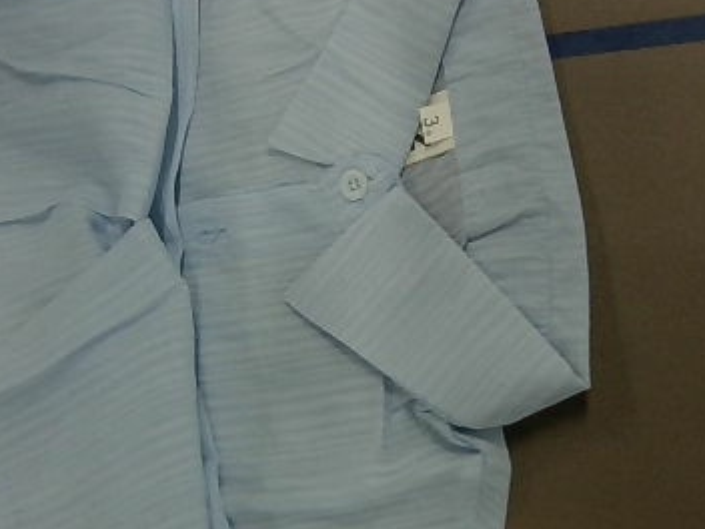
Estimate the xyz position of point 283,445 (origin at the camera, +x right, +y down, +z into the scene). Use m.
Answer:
(-0.026, 0.069, 0.353)

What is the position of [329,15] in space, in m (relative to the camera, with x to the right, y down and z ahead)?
(-0.009, -0.103, 0.385)

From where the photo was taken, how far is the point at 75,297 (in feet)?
1.330

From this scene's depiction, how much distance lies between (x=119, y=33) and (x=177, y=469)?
19.9 cm

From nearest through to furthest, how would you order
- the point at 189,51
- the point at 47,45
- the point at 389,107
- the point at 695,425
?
the point at 695,425
the point at 389,107
the point at 189,51
the point at 47,45

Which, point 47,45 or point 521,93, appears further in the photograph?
point 47,45

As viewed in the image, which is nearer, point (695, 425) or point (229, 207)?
point (695, 425)

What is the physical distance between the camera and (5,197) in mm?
433

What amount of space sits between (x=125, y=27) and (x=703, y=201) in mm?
264

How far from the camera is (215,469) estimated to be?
36.2 cm

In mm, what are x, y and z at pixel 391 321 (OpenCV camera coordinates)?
(15, 21, 347)

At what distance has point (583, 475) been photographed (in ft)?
1.020

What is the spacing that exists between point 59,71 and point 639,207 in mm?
271

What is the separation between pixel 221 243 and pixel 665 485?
19.5 centimetres

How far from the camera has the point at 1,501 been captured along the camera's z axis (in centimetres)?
39.7

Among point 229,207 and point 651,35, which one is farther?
point 229,207

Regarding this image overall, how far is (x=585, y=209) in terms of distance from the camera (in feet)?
1.081

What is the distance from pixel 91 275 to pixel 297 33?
13.7 centimetres

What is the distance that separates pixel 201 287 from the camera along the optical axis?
384mm

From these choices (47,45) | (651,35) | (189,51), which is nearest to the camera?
(651,35)

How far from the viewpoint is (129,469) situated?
377mm

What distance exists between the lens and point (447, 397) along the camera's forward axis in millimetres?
331

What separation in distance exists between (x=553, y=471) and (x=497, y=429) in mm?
23
